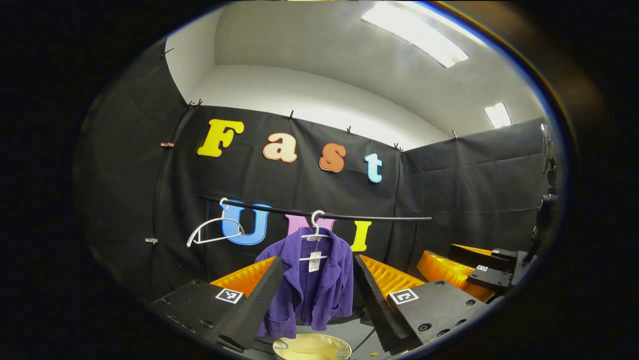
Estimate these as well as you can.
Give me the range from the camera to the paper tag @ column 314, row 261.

roughly 49.3 cm

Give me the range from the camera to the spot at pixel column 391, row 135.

roughly 172.5 cm

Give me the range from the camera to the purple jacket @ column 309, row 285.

roughly 47.4 cm

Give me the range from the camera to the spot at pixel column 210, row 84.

roughly 112.9 cm

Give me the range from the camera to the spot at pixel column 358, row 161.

roughly 118.5 cm

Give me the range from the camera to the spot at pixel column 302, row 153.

roughly 106.4 cm

